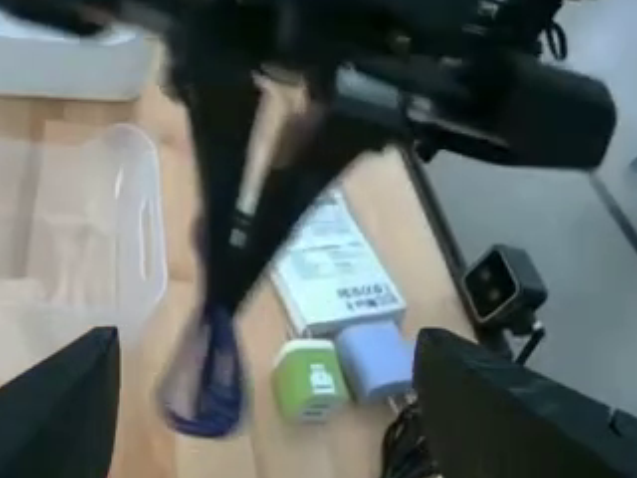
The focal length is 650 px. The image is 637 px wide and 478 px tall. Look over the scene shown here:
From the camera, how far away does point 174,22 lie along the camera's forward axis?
0.585 feet

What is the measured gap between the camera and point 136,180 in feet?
1.482

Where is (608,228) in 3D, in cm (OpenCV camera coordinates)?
(100.3, -3.8, 246.0)

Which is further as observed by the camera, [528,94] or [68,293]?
[68,293]

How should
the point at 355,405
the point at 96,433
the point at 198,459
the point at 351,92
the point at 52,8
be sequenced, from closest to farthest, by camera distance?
the point at 96,433 < the point at 52,8 < the point at 351,92 < the point at 198,459 < the point at 355,405

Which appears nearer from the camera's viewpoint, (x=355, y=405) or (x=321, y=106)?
(x=321, y=106)

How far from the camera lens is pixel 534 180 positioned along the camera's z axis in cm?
248.9

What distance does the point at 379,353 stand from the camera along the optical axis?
1.356 feet

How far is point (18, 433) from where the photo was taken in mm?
63

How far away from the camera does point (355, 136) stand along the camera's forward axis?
0.197m

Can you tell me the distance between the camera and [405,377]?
40.9 cm

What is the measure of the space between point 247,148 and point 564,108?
0.093 metres

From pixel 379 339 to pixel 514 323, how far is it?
114mm

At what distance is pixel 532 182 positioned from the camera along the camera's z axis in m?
2.473

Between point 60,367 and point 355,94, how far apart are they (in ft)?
0.427

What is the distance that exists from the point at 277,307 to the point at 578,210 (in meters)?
2.231

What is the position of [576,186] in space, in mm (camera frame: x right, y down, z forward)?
(936, -195, 2568)

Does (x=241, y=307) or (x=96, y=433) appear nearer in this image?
(x=96, y=433)

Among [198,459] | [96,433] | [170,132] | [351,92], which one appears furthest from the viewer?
[170,132]

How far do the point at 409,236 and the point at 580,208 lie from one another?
210.8 centimetres

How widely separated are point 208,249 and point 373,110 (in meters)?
0.066

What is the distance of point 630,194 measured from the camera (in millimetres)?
2686

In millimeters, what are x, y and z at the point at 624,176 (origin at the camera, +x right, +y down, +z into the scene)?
(1189, -248, 2774)
